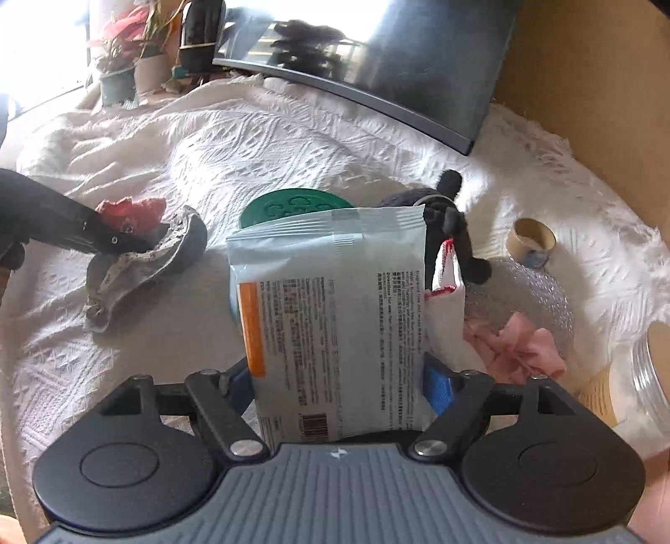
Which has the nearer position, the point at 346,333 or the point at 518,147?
the point at 346,333

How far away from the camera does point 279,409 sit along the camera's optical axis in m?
0.107

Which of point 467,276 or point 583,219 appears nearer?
point 467,276

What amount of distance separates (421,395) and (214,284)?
16.4 cm

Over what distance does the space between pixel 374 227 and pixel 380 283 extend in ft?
0.063

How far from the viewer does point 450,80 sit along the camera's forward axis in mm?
234

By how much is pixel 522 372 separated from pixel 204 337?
0.198 metres

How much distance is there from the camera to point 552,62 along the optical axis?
0.737 feet

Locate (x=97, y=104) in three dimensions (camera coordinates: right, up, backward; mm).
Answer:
(-608, 454, -511)

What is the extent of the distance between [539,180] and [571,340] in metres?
0.164

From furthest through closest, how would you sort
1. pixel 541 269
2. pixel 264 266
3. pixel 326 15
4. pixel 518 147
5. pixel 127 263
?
1. pixel 326 15
2. pixel 518 147
3. pixel 541 269
4. pixel 127 263
5. pixel 264 266

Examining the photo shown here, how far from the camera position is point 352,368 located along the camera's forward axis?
10.8cm

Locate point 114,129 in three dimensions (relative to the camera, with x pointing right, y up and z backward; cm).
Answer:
(-41.7, 28.9, -41.8)

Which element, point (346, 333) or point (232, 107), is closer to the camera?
point (346, 333)

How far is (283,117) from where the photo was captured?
326 millimetres

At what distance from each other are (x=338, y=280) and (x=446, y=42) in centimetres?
27.6

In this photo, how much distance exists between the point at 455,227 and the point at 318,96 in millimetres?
366

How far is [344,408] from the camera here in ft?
0.357

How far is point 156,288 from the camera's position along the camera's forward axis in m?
0.203

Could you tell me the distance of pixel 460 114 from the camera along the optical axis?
0.240m

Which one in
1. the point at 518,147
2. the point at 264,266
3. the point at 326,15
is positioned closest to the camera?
the point at 264,266

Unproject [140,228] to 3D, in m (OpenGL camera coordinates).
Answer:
(-0.153, 0.043, -0.204)

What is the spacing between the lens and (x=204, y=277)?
0.214 m
